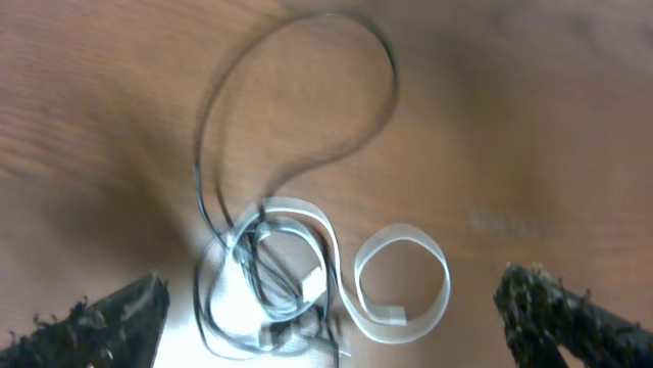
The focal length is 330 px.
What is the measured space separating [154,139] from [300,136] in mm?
150

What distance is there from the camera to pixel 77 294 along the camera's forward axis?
0.34m

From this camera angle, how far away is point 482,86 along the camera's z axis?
13.90 inches

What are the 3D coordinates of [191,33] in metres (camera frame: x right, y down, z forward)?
(-0.135, -0.153, 0.338)

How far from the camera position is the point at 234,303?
0.35 metres

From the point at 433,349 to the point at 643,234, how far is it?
0.876ft

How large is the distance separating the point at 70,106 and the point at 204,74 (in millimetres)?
139

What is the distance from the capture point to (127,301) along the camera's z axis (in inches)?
3.07

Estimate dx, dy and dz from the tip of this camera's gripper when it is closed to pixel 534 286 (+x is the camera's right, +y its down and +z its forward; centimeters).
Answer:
(5.1, -1.0, -1.5)

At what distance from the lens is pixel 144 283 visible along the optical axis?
86 mm

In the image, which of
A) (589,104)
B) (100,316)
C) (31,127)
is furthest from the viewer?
(589,104)

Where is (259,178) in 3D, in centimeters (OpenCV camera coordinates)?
(-6.6, -0.4, 34.5)

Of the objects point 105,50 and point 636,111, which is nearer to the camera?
point 105,50

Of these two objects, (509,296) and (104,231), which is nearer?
(509,296)

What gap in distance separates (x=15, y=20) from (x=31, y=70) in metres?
0.05

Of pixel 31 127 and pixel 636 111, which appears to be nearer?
pixel 31 127

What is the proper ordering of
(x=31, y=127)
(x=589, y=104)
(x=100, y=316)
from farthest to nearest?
1. (x=589, y=104)
2. (x=31, y=127)
3. (x=100, y=316)

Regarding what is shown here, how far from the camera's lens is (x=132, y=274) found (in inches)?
13.45

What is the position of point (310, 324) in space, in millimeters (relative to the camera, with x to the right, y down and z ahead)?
(-13, 151, 352)

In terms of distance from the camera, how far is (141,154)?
339 millimetres

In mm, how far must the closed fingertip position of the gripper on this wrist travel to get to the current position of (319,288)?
268

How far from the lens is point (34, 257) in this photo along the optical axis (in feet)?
1.10

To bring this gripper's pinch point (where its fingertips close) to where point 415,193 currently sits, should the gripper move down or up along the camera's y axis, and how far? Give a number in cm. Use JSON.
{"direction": "up", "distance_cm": 2.3}

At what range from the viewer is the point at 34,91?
332 mm

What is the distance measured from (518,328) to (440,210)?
11.00 inches

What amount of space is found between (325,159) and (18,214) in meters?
0.32

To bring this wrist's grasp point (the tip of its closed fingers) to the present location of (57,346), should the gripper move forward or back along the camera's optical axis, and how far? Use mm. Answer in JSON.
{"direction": "back", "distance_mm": 35}
